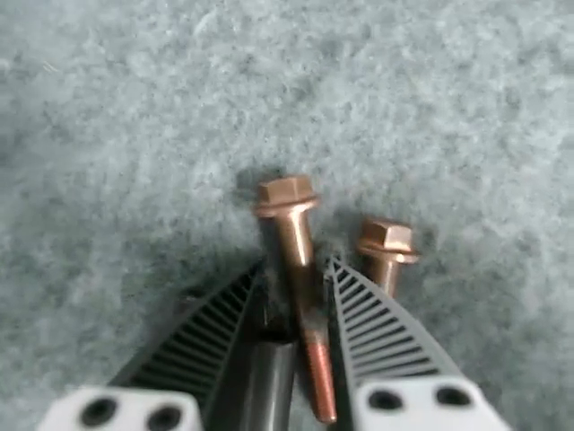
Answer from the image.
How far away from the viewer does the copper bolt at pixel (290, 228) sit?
5.0 inches
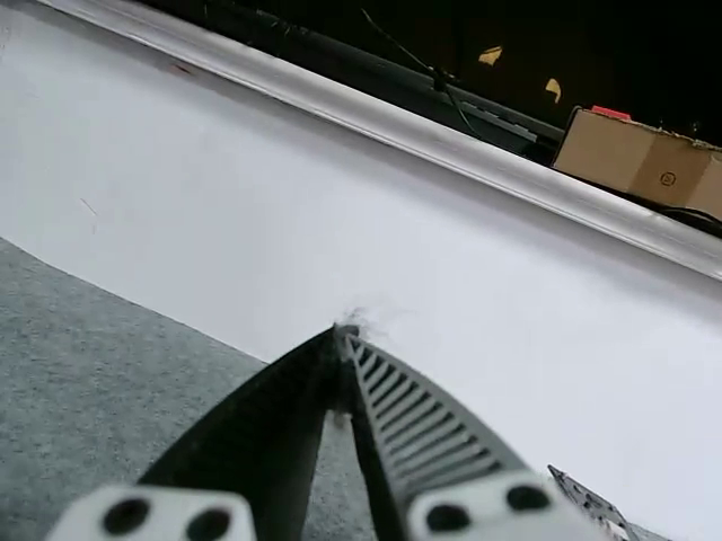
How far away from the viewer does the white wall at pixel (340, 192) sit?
17.7 inches
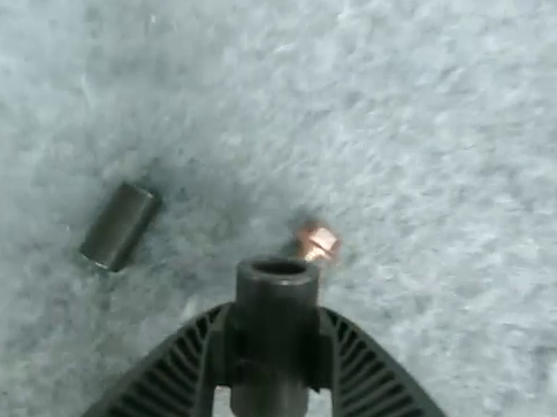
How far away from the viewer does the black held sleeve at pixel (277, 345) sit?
4.4 inches
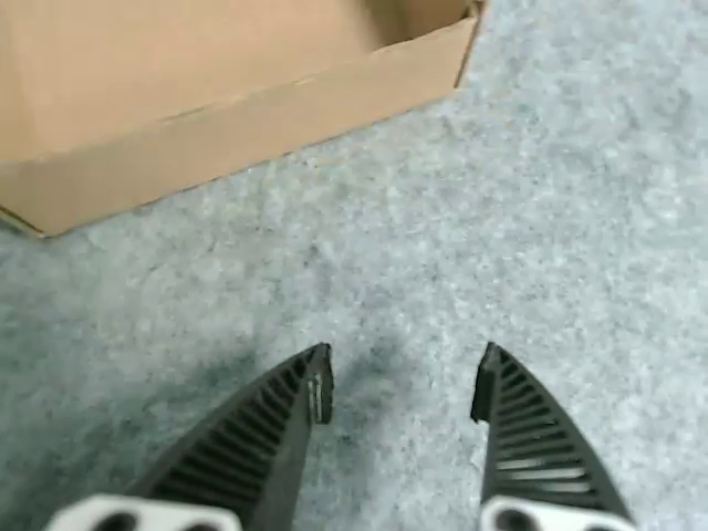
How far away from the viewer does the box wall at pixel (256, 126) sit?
6.0 inches
